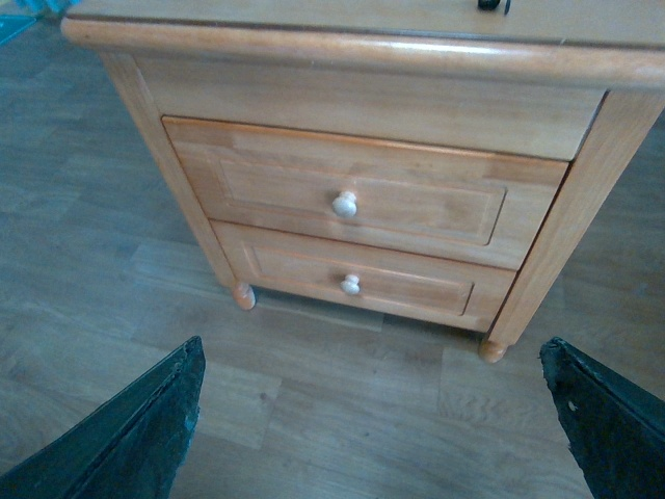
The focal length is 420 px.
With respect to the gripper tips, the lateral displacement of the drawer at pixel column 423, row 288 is ten centimetres right.
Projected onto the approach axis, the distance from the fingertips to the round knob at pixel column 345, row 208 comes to thirty centimetres.
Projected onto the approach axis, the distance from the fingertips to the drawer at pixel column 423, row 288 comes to thirty-five centimetres.
